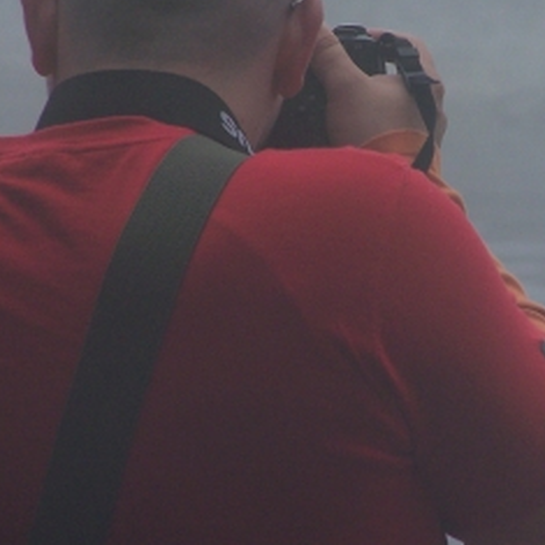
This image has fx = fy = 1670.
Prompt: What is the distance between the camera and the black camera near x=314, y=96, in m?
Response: 1.156 metres.

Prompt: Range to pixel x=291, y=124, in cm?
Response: 115.2 centimetres.

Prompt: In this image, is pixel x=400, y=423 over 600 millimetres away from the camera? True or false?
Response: True.

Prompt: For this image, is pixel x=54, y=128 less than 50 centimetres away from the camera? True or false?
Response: False.

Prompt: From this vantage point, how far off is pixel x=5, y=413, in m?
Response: 0.909 metres.

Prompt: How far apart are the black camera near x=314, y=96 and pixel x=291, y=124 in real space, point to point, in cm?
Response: 2.5 centimetres.

